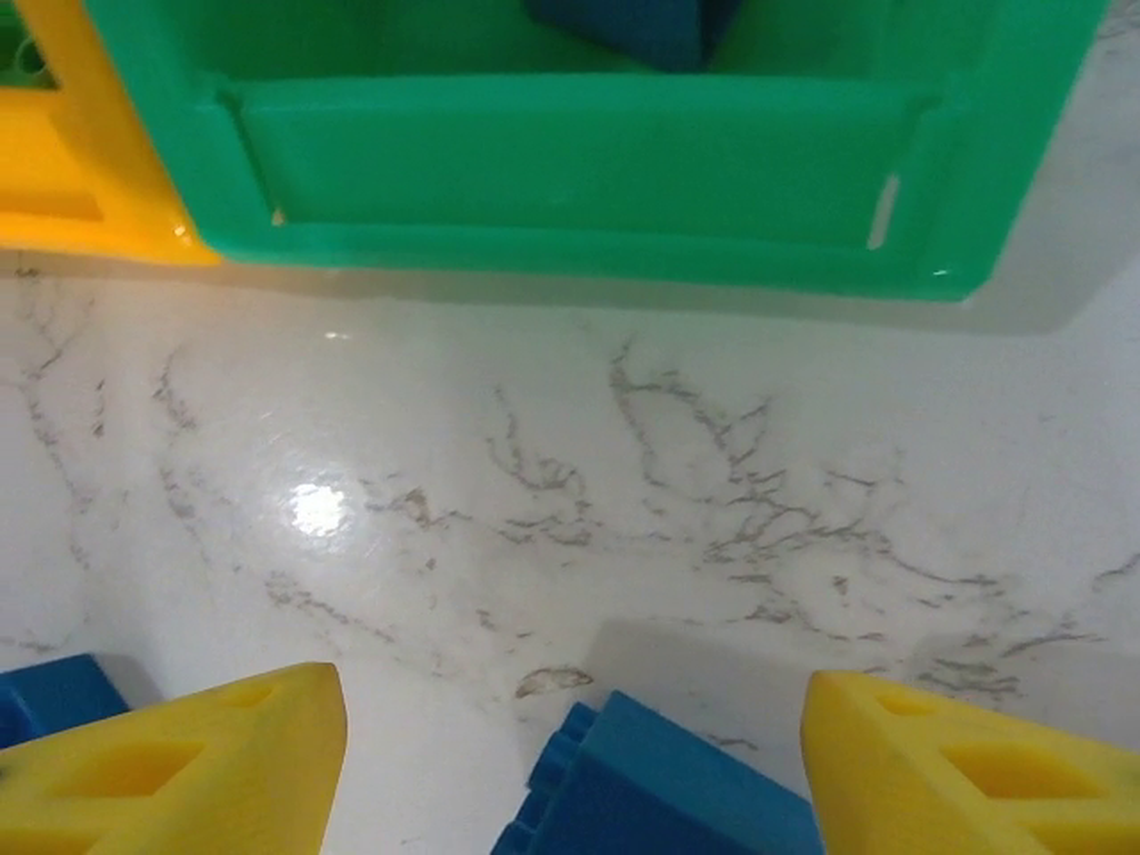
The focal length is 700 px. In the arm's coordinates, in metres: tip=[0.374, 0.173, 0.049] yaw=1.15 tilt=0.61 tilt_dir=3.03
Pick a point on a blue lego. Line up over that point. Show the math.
Blue lego: at (624, 782)
Where the gripper would land: (616, 660)
Error right in the picture ≈ 0.006 m
Error up in the picture ≈ -0.011 m
Picture right, in the arm's axes = (cos(yaw), sin(yaw)) = (cos(1.15), sin(1.15)) = (0.408, 0.913)
Picture up, in the arm's axes = (-sin(yaw), cos(yaw)) = (-0.913, 0.408)
Move = error right · picture right + error up · picture up = 0.006 · (0.408, 0.913) + (-0.011) · (-0.913, 0.408) = (0.012, 0.001) m
Target = tip + move = (0.374, 0.173) + (0.012, 0.001) = (0.386, 0.174) m
Distance to move = √(0.012² + 0.001²) = 0.012 m
Lined up before moving (within 0.02 m)? 0.012 < 0.02, so yes
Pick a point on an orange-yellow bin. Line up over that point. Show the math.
Orange-yellow bin: at (84, 186)
Where the gripper would land: (616, 660)
Error right in the picture ≈ -0.078 m
Error up in the picture ≈ 0.077 m
Picture right, in the arm's axes = (cos(yaw), sin(yaw)) = (cos(1.15), sin(1.15)) = (0.408, 0.913)
Picture up, in the arm's axes = (-sin(yaw), cos(yaw)) = (-0.913, 0.408)
Move = error right · picture right + error up · picture up = -0.078 · (0.408, 0.913) + 0.077 · (-0.913, 0.408) = (-0.102, -0.040) m
Target = tip + move = (0.374, 0.173) + (-0.102, -0.040) = (0.272, 0.133) m
Distance to move = √((-0.102)² + (-0.040)²) = 0.110 m
Lined up before moving (within 0.02 m)? 0.110 ≥ 0.02, so no
